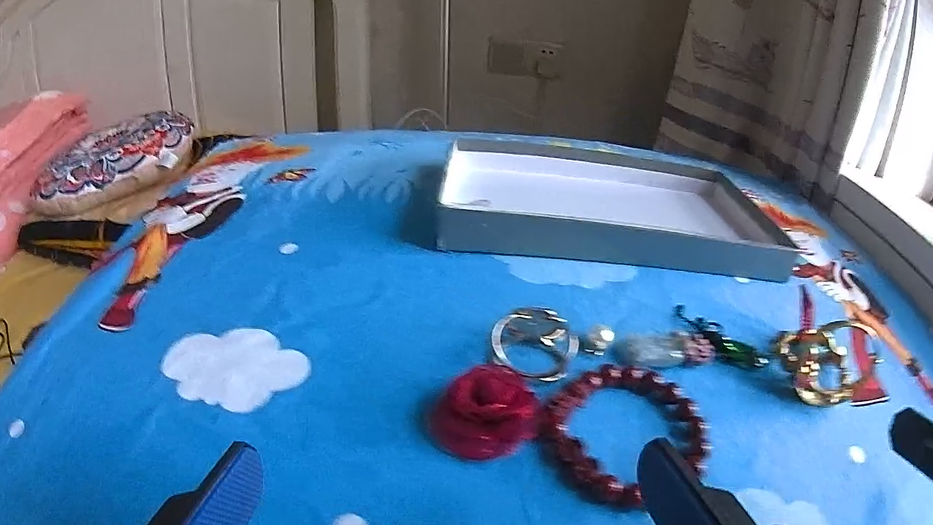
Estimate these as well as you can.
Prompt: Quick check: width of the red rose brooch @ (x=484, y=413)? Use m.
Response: Around 0.045 m across.

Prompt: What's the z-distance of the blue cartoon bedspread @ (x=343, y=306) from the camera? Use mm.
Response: It's 261 mm away.

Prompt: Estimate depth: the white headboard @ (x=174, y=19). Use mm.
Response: Somewhere near 755 mm.

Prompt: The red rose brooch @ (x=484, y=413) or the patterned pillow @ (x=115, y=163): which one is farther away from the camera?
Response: The patterned pillow is the farther one.

